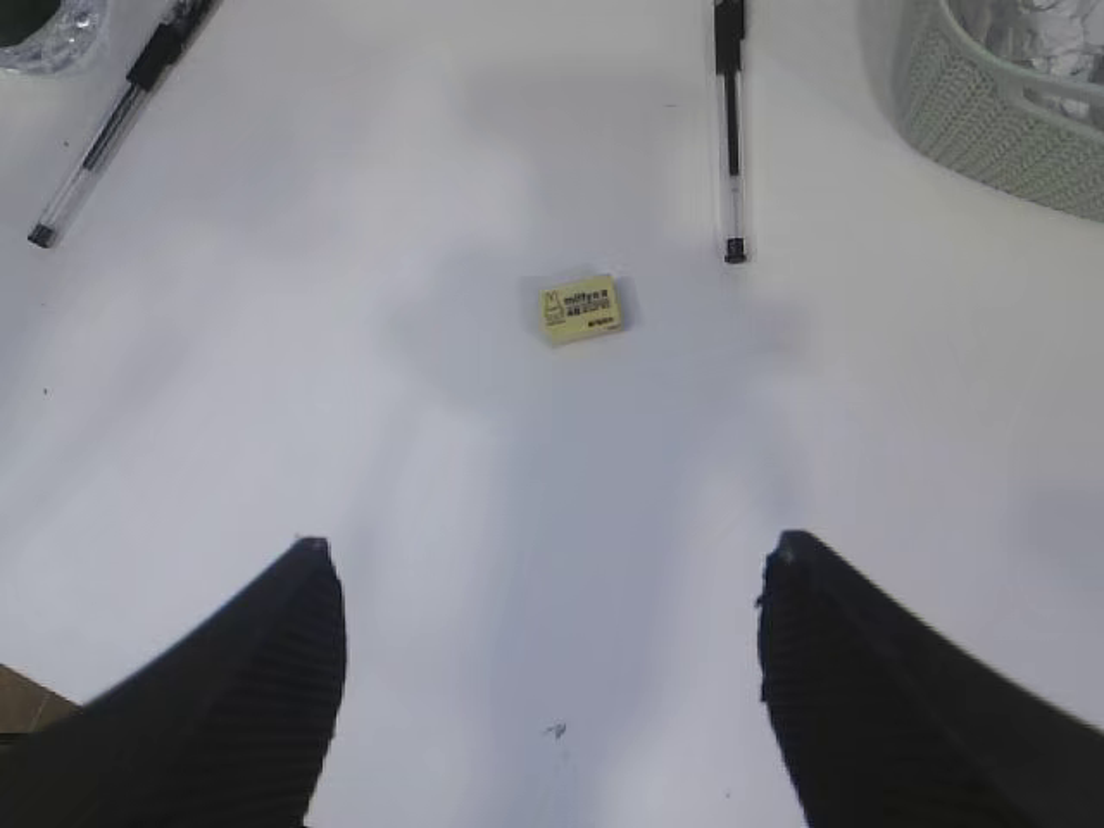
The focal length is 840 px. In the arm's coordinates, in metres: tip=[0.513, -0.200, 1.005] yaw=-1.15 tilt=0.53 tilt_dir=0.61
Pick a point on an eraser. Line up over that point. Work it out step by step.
Eraser: pixel (580, 309)
Going straight down, the gripper lands at: (595, 496)
Offset right in the picture ~ -0.005 m
Offset up in the picture ~ 0.075 m
Picture right, in the arm's axes = (cos(yaw), sin(yaw)) = (cos(-1.15), sin(-1.15)) = (0.408, -0.913)
Picture up, in the arm's axes = (-sin(yaw), cos(yaw)) = (0.913, 0.408)
Move = offset right * picture right + offset up * picture up = -0.005 * (0.408, -0.913) + 0.075 * (0.913, 0.408) = (0.066, 0.035) m
New position = tip + move = (0.513, -0.200) + (0.066, 0.035) = (0.579, -0.165) m
Length of the move = sqrt(0.066**2 + 0.035**2) = 0.075 m
Lined up before moving (within 0.02 m)? 0.075 >= 0.02, so no
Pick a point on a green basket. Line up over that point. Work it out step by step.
Green basket: pixel (968, 112)
Going straight down, the gripper lands at: (595, 496)
Offset right in the picture ~ 0.130 m
Offset up in the picture ~ 0.131 m
Picture right, in the arm's axes = (cos(yaw), sin(yaw)) = (cos(-1.15), sin(-1.15)) = (0.408, -0.913)
Picture up, in the arm's axes = (-sin(yaw), cos(yaw)) = (0.913, 0.408)
Move = offset right * picture right + offset up * picture up = 0.130 * (0.408, -0.913) + 0.131 * (0.913, 0.408) = (0.173, -0.065) m
New position = tip + move = (0.513, -0.200) + (0.173, -0.065) = (0.686, -0.265) m
Length of the move = sqrt(0.173**2 + (-0.065)**2) = 0.185 m
Lined up before moving (within 0.02 m)? 0.185 >= 0.02, so no
